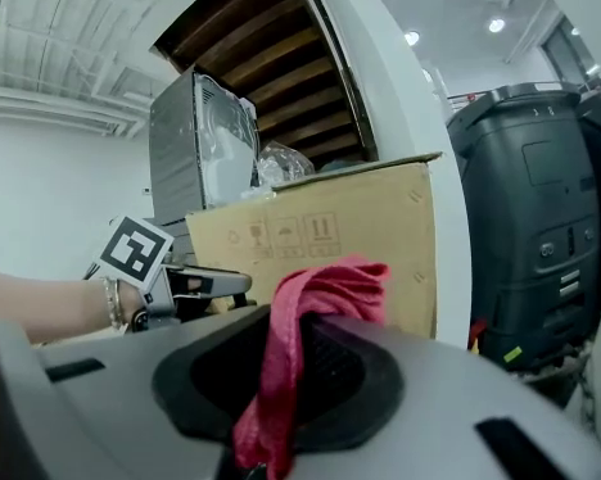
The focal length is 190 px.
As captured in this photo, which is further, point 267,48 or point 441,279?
point 267,48

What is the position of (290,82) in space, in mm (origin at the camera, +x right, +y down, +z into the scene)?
(-64, -1337, 1339)

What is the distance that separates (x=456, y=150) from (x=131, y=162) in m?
3.085

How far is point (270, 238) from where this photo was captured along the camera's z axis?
0.336 metres

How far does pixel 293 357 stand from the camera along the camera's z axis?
0.092m

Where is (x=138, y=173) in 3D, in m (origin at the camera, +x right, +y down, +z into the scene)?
(-2.109, -0.812, 1.941)

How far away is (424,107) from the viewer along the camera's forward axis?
1.233 feet

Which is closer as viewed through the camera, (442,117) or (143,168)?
(442,117)

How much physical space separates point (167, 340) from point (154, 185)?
1227mm

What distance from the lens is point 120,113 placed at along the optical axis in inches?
52.18

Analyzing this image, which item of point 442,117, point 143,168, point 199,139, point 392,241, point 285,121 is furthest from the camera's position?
point 143,168

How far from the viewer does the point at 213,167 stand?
2.653ft

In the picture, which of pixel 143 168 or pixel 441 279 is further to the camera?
pixel 143 168

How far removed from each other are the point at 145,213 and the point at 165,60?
5.900 feet

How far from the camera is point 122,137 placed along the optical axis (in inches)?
66.65

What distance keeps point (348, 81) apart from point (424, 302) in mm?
1864

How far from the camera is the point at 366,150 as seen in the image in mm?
1984

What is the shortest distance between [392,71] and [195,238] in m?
0.679

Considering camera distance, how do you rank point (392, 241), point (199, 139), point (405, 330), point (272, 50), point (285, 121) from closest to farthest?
1. point (392, 241)
2. point (405, 330)
3. point (199, 139)
4. point (272, 50)
5. point (285, 121)

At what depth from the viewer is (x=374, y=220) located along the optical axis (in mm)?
267

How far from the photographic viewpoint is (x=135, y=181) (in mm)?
1914

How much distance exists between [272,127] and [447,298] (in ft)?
6.451

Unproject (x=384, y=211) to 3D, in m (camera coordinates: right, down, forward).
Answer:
(0.117, -0.038, 0.258)
